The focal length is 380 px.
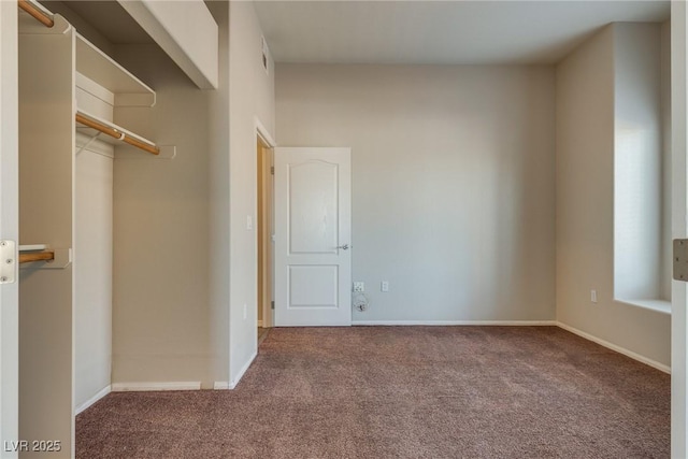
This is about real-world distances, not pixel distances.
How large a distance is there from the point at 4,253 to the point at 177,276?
1878 mm

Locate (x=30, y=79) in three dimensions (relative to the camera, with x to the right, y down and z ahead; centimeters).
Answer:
(-129, -62, 158)

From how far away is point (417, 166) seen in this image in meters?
4.49

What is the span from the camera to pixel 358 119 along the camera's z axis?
4.48 meters

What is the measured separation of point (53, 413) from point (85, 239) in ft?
3.65

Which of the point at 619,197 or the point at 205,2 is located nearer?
the point at 205,2

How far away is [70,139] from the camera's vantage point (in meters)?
1.61

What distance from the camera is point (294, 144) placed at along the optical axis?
446 cm

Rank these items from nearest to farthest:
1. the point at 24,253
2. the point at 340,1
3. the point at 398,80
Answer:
the point at 24,253 < the point at 340,1 < the point at 398,80

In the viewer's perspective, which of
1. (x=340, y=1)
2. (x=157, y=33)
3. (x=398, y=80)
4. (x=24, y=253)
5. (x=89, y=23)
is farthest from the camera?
(x=398, y=80)

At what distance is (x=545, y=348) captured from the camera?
3.57m

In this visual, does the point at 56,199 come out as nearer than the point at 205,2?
Yes

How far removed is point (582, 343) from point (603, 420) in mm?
1749

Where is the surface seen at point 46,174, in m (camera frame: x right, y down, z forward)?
(-1.24, -0.23, 1.60)

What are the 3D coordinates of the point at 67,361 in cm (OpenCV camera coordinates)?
(-117, 56, 162)

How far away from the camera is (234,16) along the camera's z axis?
275 centimetres

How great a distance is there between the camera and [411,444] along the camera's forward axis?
1.96 metres

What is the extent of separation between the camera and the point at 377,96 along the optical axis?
14.7 feet

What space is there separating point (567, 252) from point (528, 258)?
15.8 inches

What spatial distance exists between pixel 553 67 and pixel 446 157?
164 centimetres

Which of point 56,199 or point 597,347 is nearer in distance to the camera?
point 56,199

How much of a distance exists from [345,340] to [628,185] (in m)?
3.02

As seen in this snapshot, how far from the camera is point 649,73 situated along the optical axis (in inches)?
139
